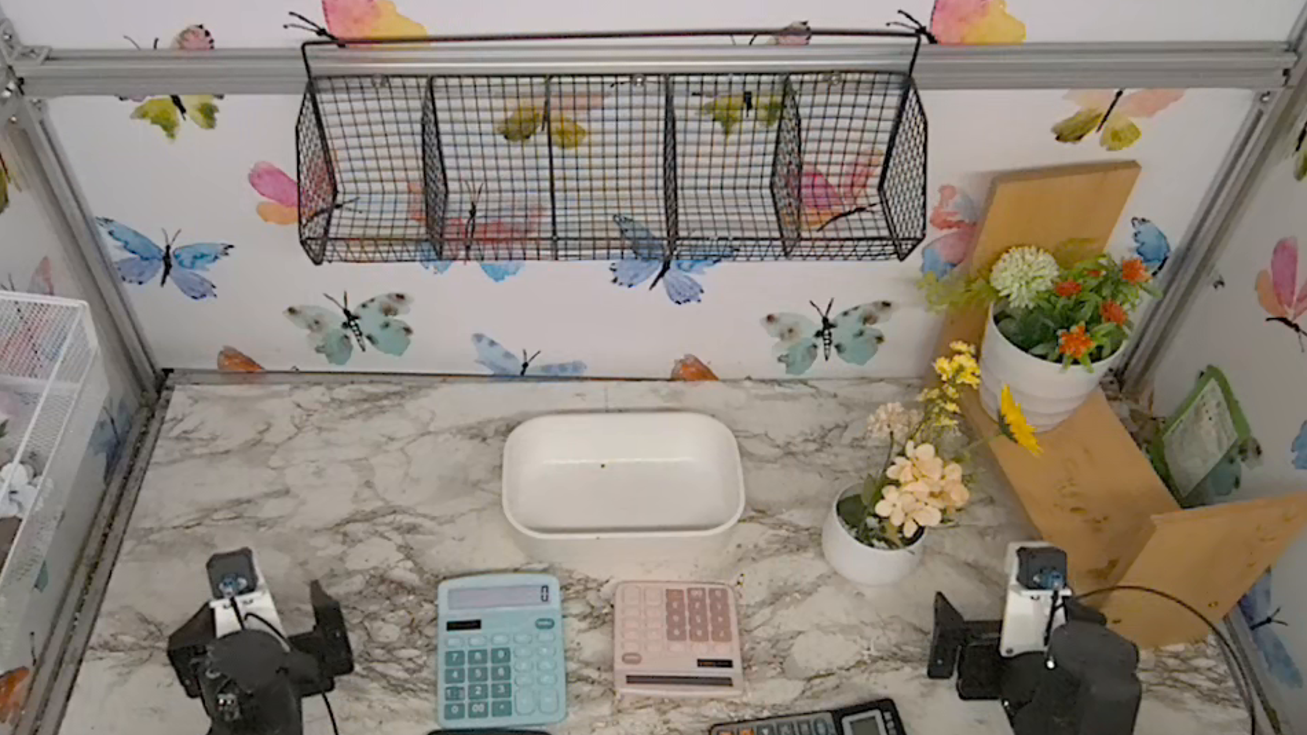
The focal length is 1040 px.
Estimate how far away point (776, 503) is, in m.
1.126
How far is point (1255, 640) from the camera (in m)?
1.057
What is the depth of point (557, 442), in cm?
109.8
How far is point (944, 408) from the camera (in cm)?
93.3
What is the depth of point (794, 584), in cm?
105.6
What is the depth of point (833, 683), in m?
0.980
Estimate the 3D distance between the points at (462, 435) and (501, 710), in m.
0.355
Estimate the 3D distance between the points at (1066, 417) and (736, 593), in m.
0.390
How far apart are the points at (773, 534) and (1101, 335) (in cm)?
36.7
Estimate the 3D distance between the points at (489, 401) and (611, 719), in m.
0.436
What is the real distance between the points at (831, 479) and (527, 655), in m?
0.400
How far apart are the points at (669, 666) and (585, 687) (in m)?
0.082
